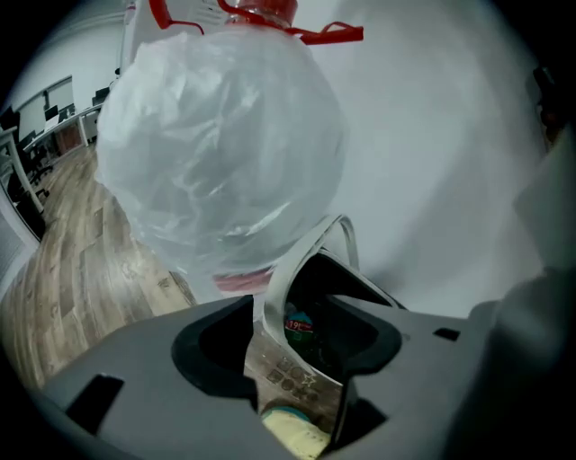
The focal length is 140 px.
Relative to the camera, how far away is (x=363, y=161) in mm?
220

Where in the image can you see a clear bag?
[221, 144]

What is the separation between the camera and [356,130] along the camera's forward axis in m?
0.198

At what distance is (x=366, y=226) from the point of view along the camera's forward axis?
0.273 meters

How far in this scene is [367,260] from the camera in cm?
30.9

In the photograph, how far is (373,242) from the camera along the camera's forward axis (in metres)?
0.277

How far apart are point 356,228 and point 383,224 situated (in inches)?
2.39

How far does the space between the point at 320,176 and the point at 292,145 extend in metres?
0.089

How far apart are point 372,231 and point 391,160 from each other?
148mm

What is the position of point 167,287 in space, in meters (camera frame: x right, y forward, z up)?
(-0.332, 0.287, -0.159)

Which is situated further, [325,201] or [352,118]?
[325,201]

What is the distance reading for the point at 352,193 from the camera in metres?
0.263

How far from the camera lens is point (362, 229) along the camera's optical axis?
0.928 feet

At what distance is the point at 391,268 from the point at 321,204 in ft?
0.758

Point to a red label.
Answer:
[298,325]

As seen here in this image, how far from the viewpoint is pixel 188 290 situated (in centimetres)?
30.4

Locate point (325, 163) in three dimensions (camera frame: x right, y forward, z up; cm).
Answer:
(7.8, 26.4, 14.1)

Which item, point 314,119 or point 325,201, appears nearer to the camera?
point 314,119
